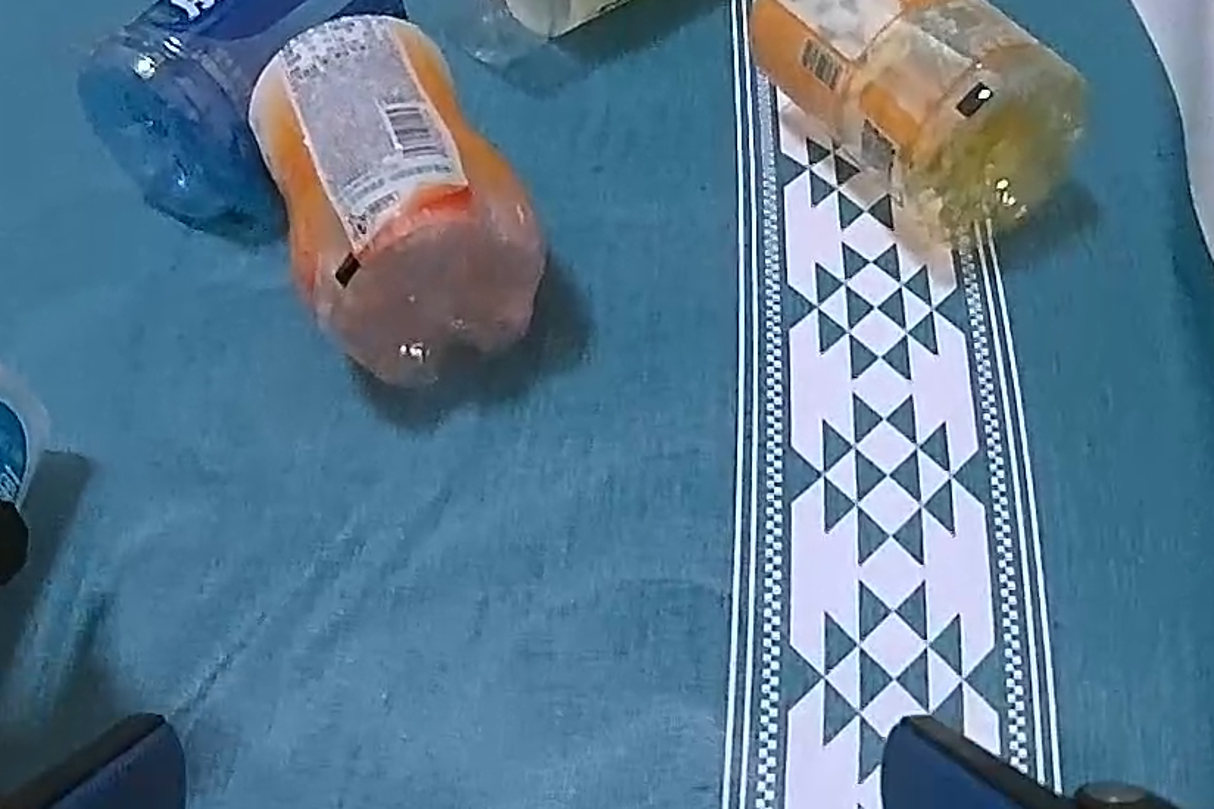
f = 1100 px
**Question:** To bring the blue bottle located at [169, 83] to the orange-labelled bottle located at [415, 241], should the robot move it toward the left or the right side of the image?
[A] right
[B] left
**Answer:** [A] right

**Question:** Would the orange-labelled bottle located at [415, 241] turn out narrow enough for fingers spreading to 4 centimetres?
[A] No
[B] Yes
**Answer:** [A] No

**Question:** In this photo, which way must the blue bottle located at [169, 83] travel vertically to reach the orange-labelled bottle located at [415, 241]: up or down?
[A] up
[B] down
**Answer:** [B] down

